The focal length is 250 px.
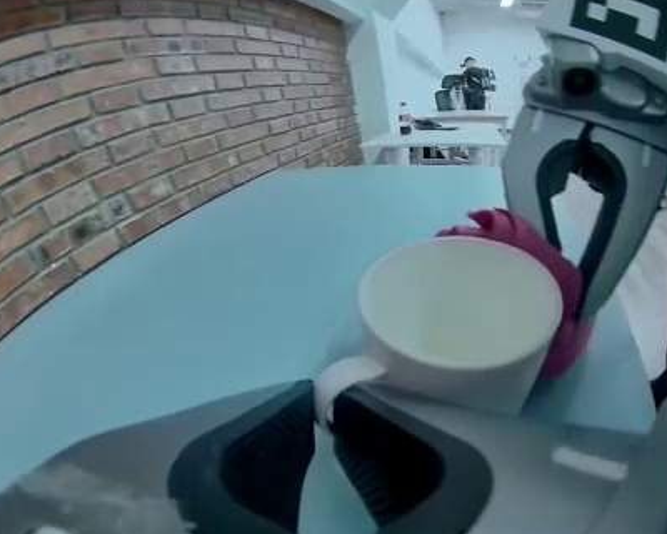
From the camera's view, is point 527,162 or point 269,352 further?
point 269,352

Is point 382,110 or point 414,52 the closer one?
point 382,110

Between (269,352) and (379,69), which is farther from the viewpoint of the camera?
(379,69)

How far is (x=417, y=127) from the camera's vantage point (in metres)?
1.233

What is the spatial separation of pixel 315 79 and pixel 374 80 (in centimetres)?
42.0

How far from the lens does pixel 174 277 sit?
331 mm

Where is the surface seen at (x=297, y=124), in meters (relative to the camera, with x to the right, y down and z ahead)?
(-0.136, -0.568, 0.904)

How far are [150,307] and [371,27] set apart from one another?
1566 millimetres

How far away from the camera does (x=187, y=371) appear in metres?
0.195

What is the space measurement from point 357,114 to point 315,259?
134.9cm

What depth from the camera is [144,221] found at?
1.590ft

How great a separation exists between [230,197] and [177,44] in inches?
17.41

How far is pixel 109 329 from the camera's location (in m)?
0.248

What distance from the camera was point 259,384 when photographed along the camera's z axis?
0.182m

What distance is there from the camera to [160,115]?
1.511 feet

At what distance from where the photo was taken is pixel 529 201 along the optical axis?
4.47 inches

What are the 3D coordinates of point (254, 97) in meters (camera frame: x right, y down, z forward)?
(-0.251, -0.553, 0.693)
